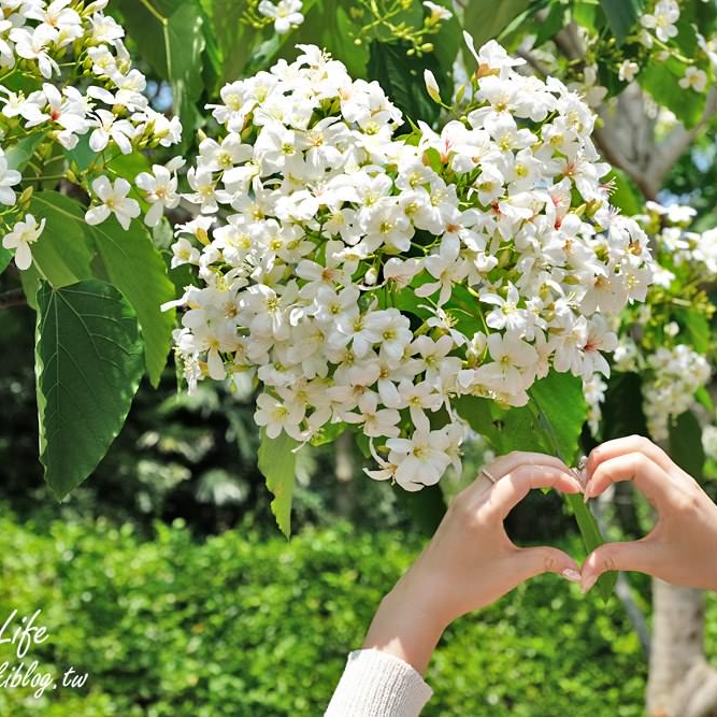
How far into the scene is the green leaf at (x=82, y=376), counting from the camera? No need to be exact. Answer: about 41 in
For a 3.6 in opening, is the green leaf at (x=82, y=376) narrow enough? Answer: yes
Actual length of the green leaf at (x=82, y=376), please. No need to be exact. Answer: about 5 in
